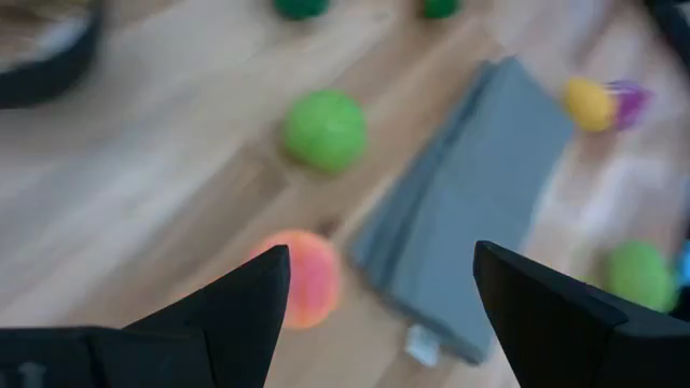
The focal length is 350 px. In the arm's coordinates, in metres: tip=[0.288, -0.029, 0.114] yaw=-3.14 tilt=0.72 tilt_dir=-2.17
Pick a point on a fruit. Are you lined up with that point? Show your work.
Fruit: at (302, 274)
Going straight down, the gripper lands at: (301, 265)
Offset right in the picture ≈ 0.000 m
Offset up in the picture ≈ -0.004 m
Picture right, in the arm's axes = (cos(yaw), sin(yaw)) = (cos(-3.14), sin(-3.14)) = (-1.000, -0.002)
Picture up, in the arm's axes = (-sin(yaw), cos(yaw)) = (0.002, -1.000)
Move = offset right · picture right + offset up · picture up = 0.000 · (-1.000, -0.002) + (-0.004) · (0.002, -1.000) = (0.000, 0.004) m
Goal = tip + move = (0.288, -0.029) + (0.000, 0.004) = (0.288, -0.025) m
Length of the move = √(0.000² + 0.004²) = 0.004 m
Lined up (within 0.02 m)? 0.004 < 0.02, so yes
